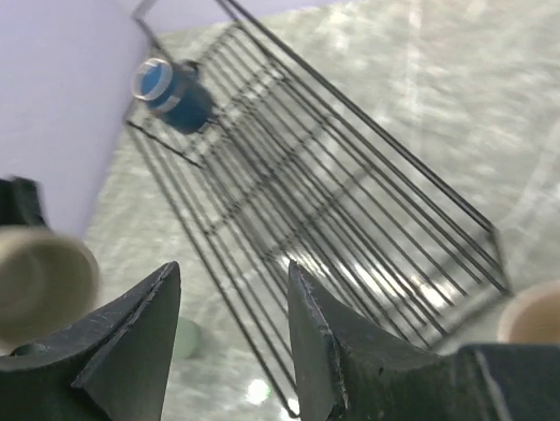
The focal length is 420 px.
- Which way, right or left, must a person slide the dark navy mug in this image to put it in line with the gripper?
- Right
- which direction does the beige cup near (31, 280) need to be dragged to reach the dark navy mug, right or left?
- Right
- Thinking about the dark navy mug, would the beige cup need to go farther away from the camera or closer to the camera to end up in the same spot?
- Farther
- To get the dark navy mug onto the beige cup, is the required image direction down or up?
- Down
